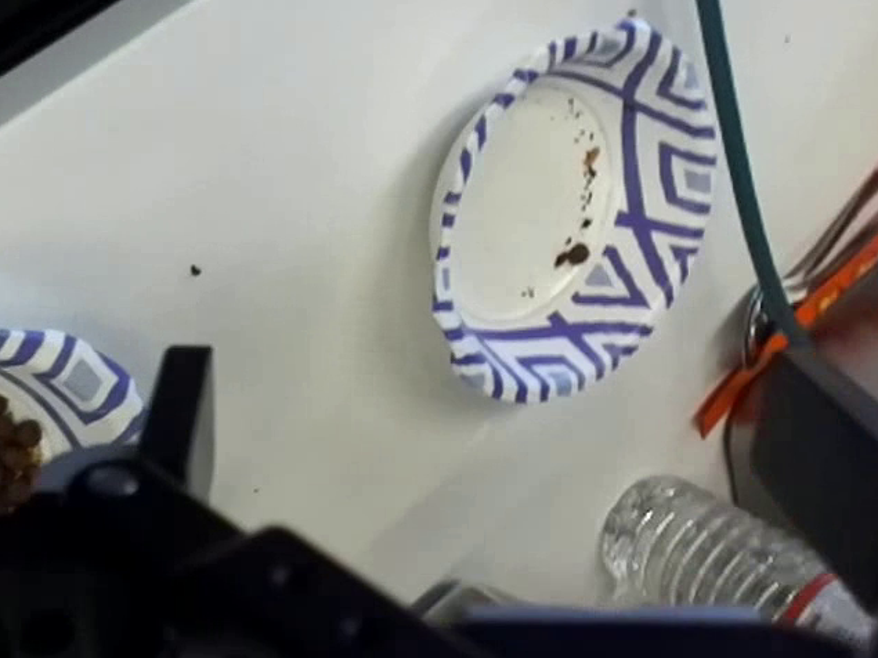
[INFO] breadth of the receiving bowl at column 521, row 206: 14.5 cm
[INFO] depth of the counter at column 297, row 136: 34.2 cm
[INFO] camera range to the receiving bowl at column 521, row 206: 40.3 cm
